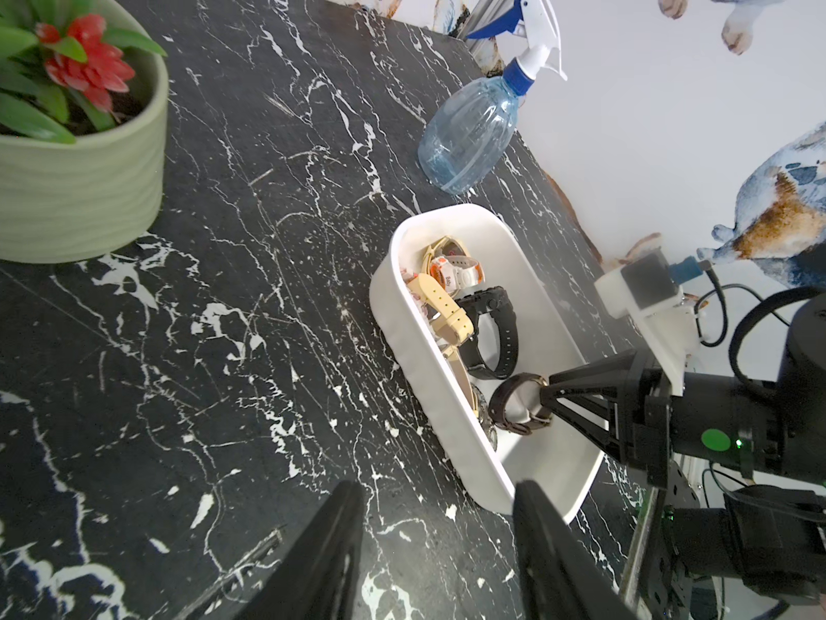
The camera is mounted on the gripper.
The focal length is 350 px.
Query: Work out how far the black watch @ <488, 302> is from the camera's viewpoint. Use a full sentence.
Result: The z-distance from the camera to the black watch @ <488, 302> is 312 millimetres.
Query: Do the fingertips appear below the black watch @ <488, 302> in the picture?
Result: Yes.
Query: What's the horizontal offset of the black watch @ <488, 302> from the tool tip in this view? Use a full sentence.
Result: To line the gripper up with the black watch @ <488, 302>, it needs to move 42 millimetres right.
